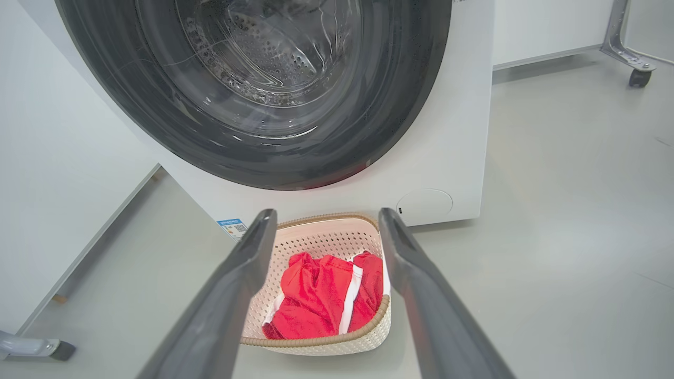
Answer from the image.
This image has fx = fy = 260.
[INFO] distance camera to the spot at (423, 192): 503 millimetres
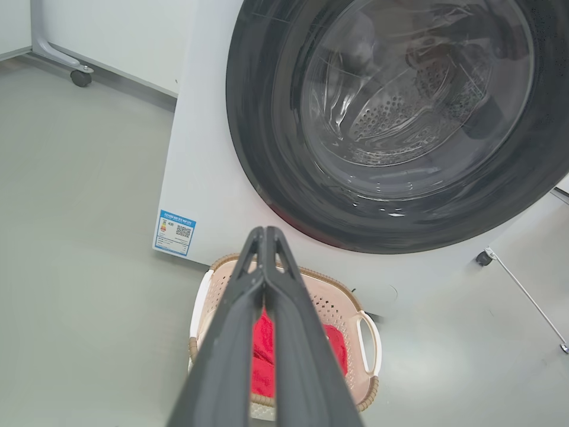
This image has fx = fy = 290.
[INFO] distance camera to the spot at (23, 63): 955 millimetres
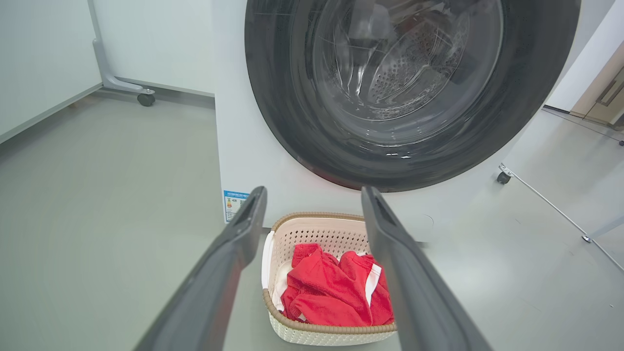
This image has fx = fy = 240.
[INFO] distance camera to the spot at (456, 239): 776 millimetres
